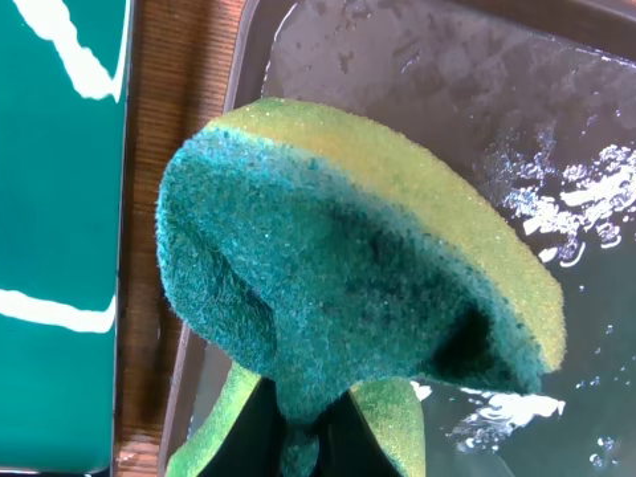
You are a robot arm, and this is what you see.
- camera depth of the spot at pixel [290, 227]: 69 millimeters
- proximity winner the spot at pixel [9, 327] vs the spot at pixel [206, 259]: the spot at pixel [206, 259]
- nearest to cam (the spot at pixel [147, 432]|the spot at pixel [109, 153]): the spot at pixel [109, 153]
- more remote of the spot at pixel [606, 61] and the spot at pixel [414, 345]: the spot at pixel [606, 61]
- measured distance the spot at pixel [9, 327] to the spot at pixel [290, 227]: 193 millimeters
